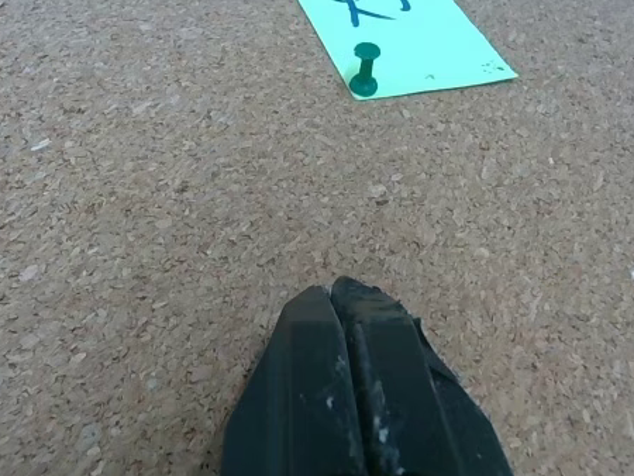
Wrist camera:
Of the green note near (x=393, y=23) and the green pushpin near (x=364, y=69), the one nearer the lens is the green pushpin.
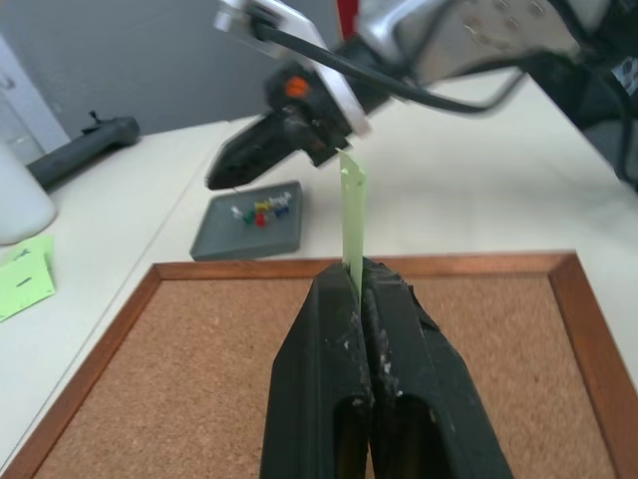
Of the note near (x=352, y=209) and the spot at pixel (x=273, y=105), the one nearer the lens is the note near (x=352, y=209).
